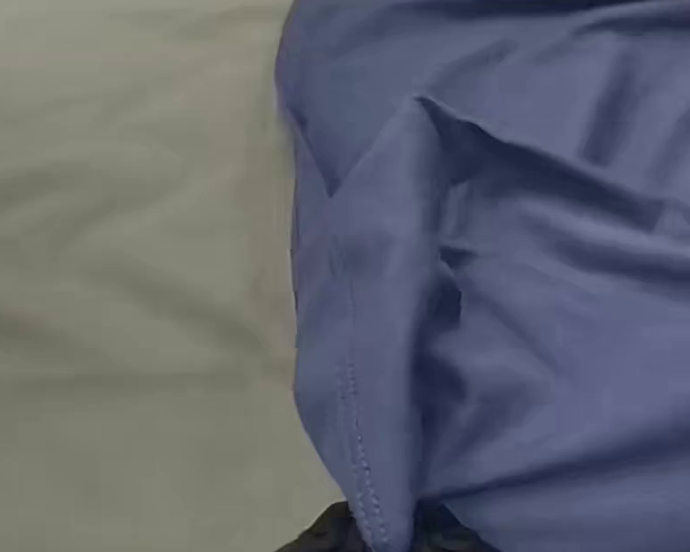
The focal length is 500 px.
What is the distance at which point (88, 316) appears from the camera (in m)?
0.22

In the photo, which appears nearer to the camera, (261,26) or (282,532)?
(282,532)

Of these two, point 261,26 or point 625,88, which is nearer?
point 625,88

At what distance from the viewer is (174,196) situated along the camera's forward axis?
24.0 centimetres

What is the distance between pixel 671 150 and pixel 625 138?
22 millimetres

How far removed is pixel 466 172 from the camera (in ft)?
0.63

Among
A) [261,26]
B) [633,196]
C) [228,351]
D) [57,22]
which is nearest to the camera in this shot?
[633,196]

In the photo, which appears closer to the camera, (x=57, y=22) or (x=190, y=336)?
(x=190, y=336)

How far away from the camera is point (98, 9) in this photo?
35.6 centimetres

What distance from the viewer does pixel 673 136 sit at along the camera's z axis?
188 millimetres

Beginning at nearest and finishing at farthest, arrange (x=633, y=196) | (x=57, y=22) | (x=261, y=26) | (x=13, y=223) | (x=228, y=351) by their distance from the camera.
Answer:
(x=633, y=196) < (x=228, y=351) < (x=13, y=223) < (x=261, y=26) < (x=57, y=22)

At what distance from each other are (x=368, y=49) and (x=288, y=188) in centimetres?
7.8

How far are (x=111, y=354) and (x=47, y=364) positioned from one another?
42 mm

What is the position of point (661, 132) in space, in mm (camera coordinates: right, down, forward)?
(140, -66, 190)

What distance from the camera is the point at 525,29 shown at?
8.87 inches

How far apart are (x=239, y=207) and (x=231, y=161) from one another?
0.03 meters

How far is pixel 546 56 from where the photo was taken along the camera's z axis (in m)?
0.21

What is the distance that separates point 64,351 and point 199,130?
13.3cm

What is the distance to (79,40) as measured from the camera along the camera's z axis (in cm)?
33.5

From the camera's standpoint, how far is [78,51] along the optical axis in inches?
12.83

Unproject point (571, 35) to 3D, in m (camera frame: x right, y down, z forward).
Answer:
(0.112, -0.124, 0.220)

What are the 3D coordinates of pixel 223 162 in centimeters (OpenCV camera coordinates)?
(-6.2, -5.7, 24.6)

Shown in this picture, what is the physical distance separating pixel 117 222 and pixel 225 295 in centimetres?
7.8
